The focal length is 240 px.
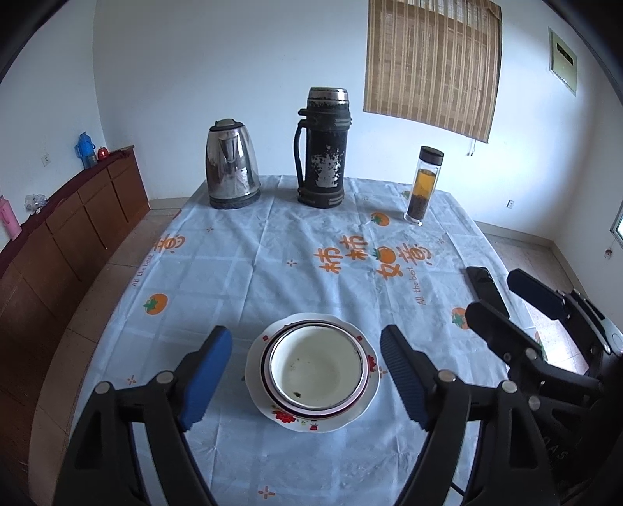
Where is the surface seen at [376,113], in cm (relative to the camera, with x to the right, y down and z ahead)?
(55.6, -118.4, 151.4)

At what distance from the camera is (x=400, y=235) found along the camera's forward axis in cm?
57.6

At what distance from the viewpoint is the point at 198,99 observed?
146.0 cm

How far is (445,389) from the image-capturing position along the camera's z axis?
6.7 centimetres

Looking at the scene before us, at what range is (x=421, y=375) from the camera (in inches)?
2.98

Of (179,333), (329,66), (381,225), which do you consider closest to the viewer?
(179,333)

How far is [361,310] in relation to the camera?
0.411 meters

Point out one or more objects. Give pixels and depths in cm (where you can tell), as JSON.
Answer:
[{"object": "dark phone", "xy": [485, 283], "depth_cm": 44.7}, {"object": "steel kettle", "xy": [231, 166], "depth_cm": 58.2}, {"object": "black thermos", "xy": [321, 150], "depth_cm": 53.9}, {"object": "white plate", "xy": [366, 405], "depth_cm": 25.6}, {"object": "glass tea bottle", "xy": [424, 187]}, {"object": "white bowl", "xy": [317, 369], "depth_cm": 30.0}]

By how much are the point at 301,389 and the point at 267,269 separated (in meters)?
0.260

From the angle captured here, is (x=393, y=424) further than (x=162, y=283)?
No

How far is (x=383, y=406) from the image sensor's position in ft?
0.940

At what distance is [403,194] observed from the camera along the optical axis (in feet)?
2.464

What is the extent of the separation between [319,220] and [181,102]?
6.172 ft

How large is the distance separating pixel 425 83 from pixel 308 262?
6.047 ft

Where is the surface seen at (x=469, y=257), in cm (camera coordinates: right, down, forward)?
(43.8, -2.2, 52.2)

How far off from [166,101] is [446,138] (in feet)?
7.941

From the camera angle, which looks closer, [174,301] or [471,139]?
[174,301]

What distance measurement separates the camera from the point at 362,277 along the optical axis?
469 millimetres
